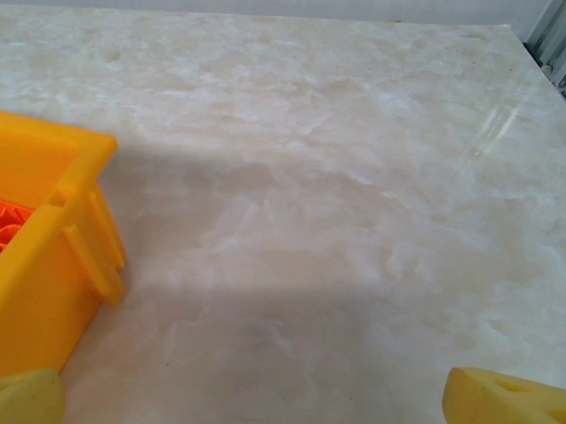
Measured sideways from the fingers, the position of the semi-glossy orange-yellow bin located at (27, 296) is 7.3 centimetres left.
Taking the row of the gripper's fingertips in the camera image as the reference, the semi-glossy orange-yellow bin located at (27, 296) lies above it.
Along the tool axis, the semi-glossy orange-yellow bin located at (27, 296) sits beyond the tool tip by 3.5 centimetres.
